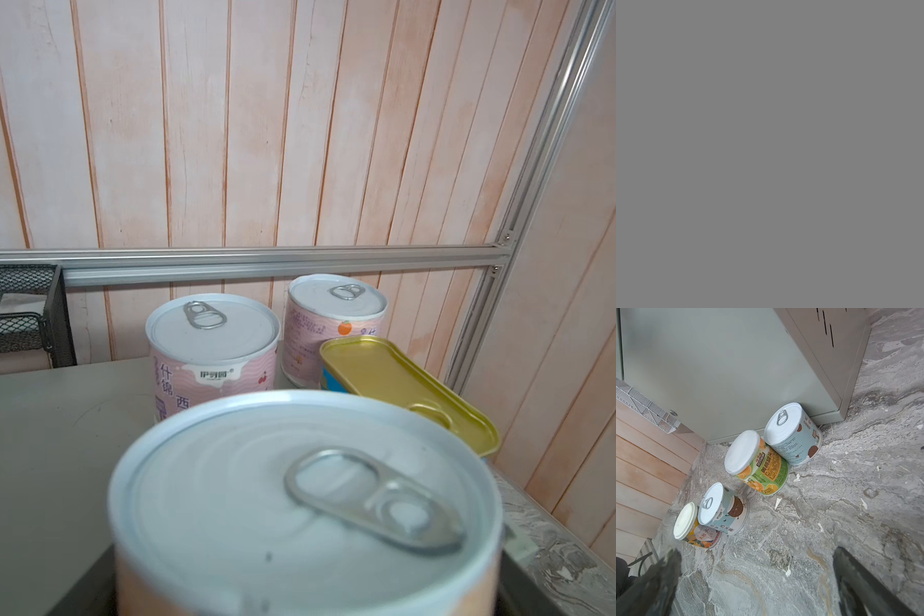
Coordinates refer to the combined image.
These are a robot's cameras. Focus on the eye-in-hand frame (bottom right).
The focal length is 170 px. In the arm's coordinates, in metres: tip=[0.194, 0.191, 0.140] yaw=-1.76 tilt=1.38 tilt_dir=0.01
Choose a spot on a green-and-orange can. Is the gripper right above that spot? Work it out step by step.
Green-and-orange can: at (760, 467)
Going straight down, the gripper lands at: (853, 595)
Offset right in the picture ~ -0.052 m
Offset up in the picture ~ 0.146 m
Picture right, in the arm's axes = (cos(yaw), sin(yaw)) = (cos(-1.76), sin(-1.76)) = (-0.188, -0.982)
Picture up, in the arm's axes = (-sin(yaw), cos(yaw)) = (0.982, -0.188)
Move = offset right * picture right + offset up * picture up = -0.052 * (-0.188, -0.982) + 0.146 * (0.982, -0.188) = (0.153, 0.024) m
Goal = tip + move = (0.194, 0.191) + (0.153, 0.024) = (0.347, 0.215) m
Distance to move = sqrt(0.153**2 + 0.024**2) = 0.155 m
Lined up (within 0.02 m)? 0.155 >= 0.02, so no
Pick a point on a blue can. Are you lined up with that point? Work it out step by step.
Blue can: at (792, 441)
Going straight down, the gripper lands at: (853, 595)
Offset right in the picture ~ 0.005 m, after correcting for the viewing angle (in raw pixels, the point is left of the landing spot)
Offset up in the picture ~ 0.164 m
Picture right, in the arm's axes = (cos(yaw), sin(yaw)) = (cos(-1.76), sin(-1.76)) = (-0.188, -0.982)
Picture up, in the arm's axes = (-sin(yaw), cos(yaw)) = (0.982, -0.188)
Move = offset right * picture right + offset up * picture up = 0.005 * (-0.188, -0.982) + 0.164 * (0.982, -0.188) = (0.160, -0.036) m
Goal = tip + move = (0.194, 0.191) + (0.160, -0.036) = (0.354, 0.155) m
Distance to move = sqrt(0.160**2 + (-0.036)**2) = 0.164 m
Lined up (within 0.02 m)? 0.164 >= 0.02, so no
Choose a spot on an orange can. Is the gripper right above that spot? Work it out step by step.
Orange can: at (690, 529)
Going straight down, the gripper lands at: (853, 595)
Offset right in the picture ~ -0.219 m
Offset up in the picture ~ 0.114 m
Picture right, in the arm's axes = (cos(yaw), sin(yaw)) = (cos(-1.76), sin(-1.76)) = (-0.188, -0.982)
Picture up, in the arm's axes = (-sin(yaw), cos(yaw)) = (0.982, -0.188)
Move = offset right * picture right + offset up * picture up = -0.219 * (-0.188, -0.982) + 0.114 * (0.982, -0.188) = (0.153, 0.194) m
Goal = tip + move = (0.194, 0.191) + (0.153, 0.194) = (0.347, 0.385) m
Distance to move = sqrt(0.153**2 + 0.194**2) = 0.247 m
Lined up (within 0.02 m)? 0.247 >= 0.02, so no
